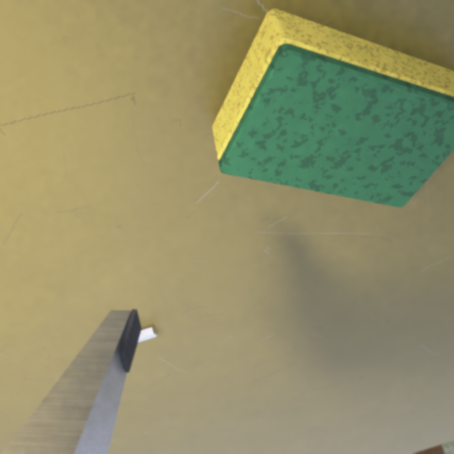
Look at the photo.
In this image, the surface at (43, 251) sits on the gripper's left.
The lateral move that lines the hand up with the surface at (417, 137) is four centimetres to the right.
The gap from the gripper tips to the sponge is around ten centimetres.
Projected onto the approach axis, the distance from the fingertips to the surface at (90, 203) comes to eleven centimetres.
The off-center distance of the surface at (90, 203) from the gripper centerline is eleven centimetres to the left.
